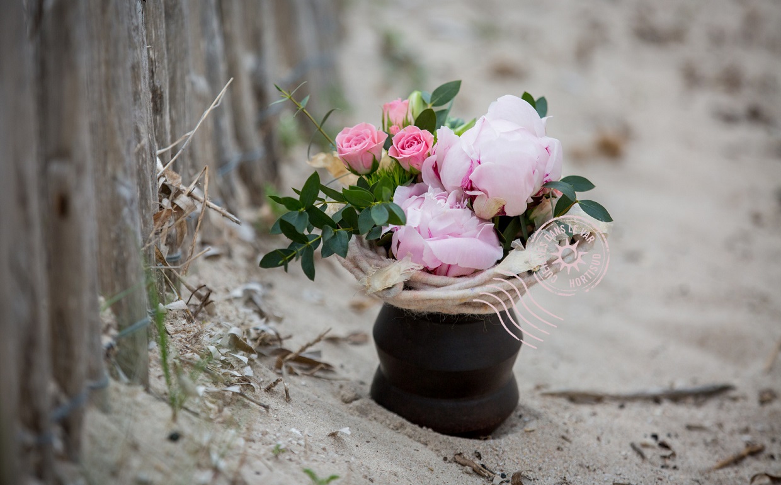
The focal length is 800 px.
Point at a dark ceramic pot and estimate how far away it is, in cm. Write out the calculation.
Pixel: (446, 370)
Edge pixels: (374, 342), (516, 393)
Span in the image = √((516 - 374)² + (393 - 342)²) = 151 px
Actual span ≈ 12.4 cm
Distance = focal length × actual span / span in the image = 800 × 12.4 / 151 = 65.7 cm
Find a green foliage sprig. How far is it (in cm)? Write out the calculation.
Pixel: (335, 227)
Edge pixels: (260, 261), (397, 184)
Span in the image = √((397 - 260)² + (261 - 184)²) = 157 px
Actual span ≈ 11.9 cm
Distance = focal length × actual span / span in the image = 800 × 11.9 / 157 = 60.6 cm
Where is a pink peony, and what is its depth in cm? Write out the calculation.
Pixel: (497, 159)
Edge pixels: (425, 181), (557, 140)
Span in the image = √((557 - 425)² + (181 - 140)²) = 138 px
Actual span ≈ 10.1 cm
Distance = focal length × actual span / span in the image = 800 × 10.1 / 138 = 58.6 cm
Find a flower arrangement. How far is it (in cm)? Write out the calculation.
Pixel: (429, 191)
Edge pixels: (276, 222), (588, 181)
Span in the image = √((588 - 276)² + (222 - 181)²) = 315 px
Actual span ≈ 23.5 cm
Distance = focal length × actual span / span in the image = 800 × 23.5 / 315 = 59.7 cm
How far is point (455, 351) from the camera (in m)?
0.640
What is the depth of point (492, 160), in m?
0.573
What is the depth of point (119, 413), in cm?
52.6
